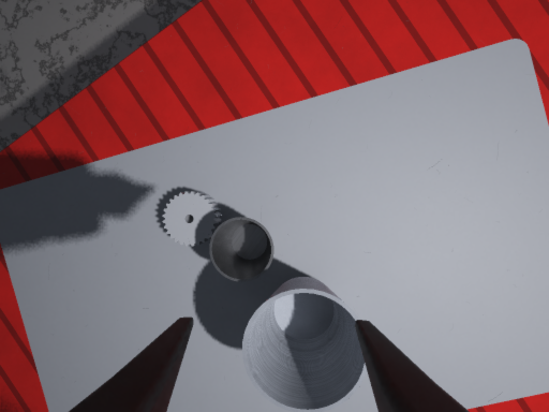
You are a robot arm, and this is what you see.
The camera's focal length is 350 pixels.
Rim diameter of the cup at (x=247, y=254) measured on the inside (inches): 2
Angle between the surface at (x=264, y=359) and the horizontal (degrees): 81
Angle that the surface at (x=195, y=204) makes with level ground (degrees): 0
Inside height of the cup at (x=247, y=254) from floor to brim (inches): 2
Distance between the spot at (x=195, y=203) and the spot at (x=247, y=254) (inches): 3
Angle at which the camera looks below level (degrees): 85
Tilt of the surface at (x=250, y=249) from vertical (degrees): 90
